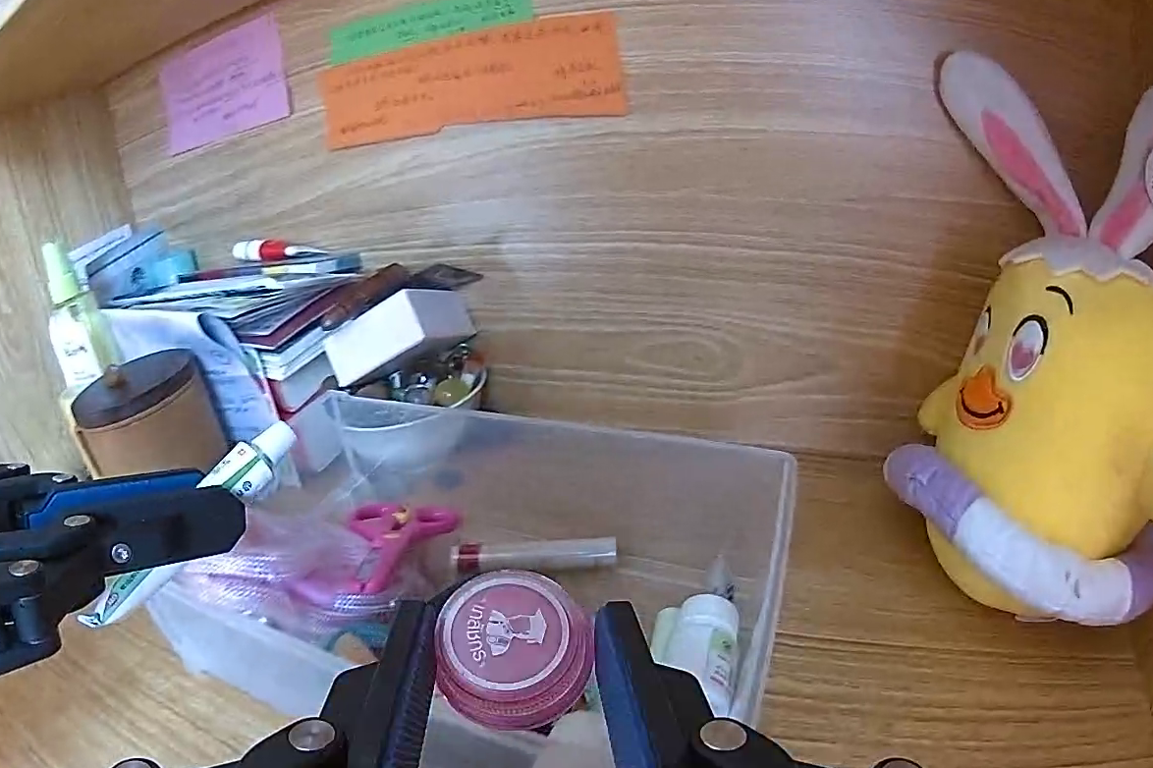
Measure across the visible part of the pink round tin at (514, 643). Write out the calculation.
Physical size ≈ 3.2 cm
Opposite edges: (514, 572), (514, 729)
Size in pixels = 729 − 572 = 157 px
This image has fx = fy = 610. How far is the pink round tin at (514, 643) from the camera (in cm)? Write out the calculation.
Depth = focal length × physical size ÷ size in pixels = 610 × 3.2 ÷ 157 = 12.4 cm
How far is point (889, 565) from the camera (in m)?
0.270
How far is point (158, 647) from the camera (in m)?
0.290
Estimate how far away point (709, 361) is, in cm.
36.1
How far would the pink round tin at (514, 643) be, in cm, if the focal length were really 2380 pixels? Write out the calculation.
Depth = focal length × physical size ÷ size in pixels = 2380 × 3.2 ÷ 157 = 48.5 cm
